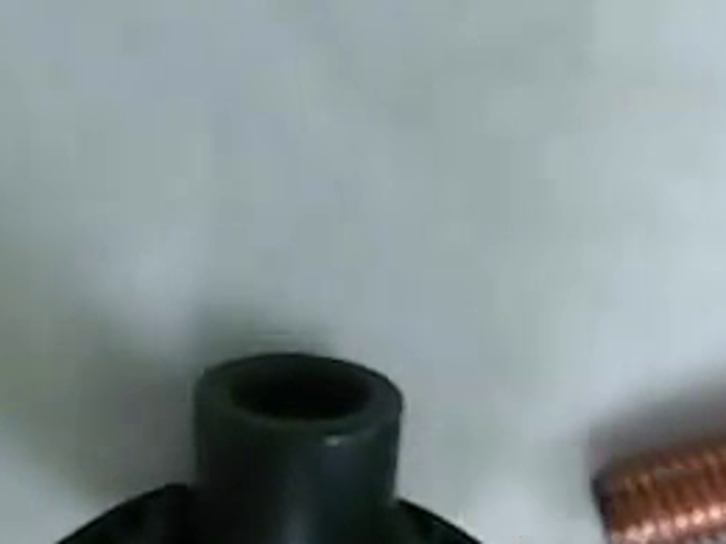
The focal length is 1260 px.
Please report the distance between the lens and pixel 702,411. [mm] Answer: Somewhere near 134 mm.
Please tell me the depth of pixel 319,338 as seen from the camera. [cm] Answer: Around 13 cm.
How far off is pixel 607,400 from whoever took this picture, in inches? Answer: Estimated at 5 in.
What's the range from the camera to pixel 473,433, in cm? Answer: Roughly 14 cm.
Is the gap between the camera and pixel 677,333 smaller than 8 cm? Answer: no
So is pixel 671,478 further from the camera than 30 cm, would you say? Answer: no
